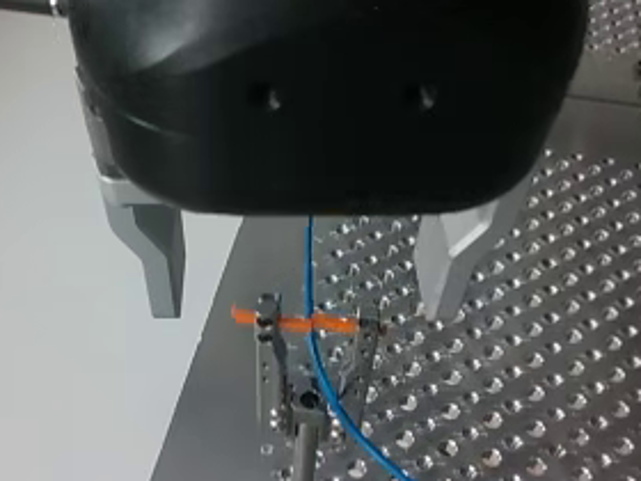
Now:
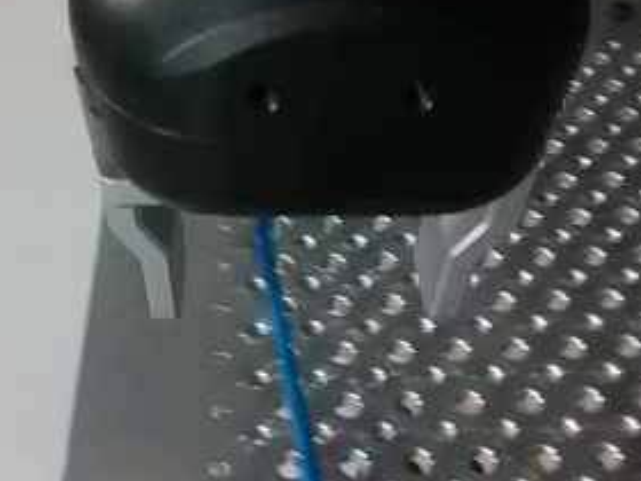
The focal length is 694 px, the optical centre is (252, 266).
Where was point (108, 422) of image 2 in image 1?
[222, 337]
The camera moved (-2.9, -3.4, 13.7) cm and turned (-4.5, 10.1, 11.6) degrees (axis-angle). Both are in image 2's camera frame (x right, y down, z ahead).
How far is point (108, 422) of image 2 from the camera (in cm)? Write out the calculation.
In image 1: (222, 337)
Lens distortion: small
Corrected for the turn = (222, 337) rotated by (4.5, -10.1, -11.6) degrees = (108, 301)
Disparity in y = 301 - 422 = -121 px
Pixels from centre = 301 - 266 = 35 px
Depth = (focal length * move down - pixels from centre * move ahead) / disparity = (694 * (-3.4) - 35 * 13.7) / (-121) = (-2359.6 - 479.5) / (-121) = -2839.1 / (-121) = 23.5 cm
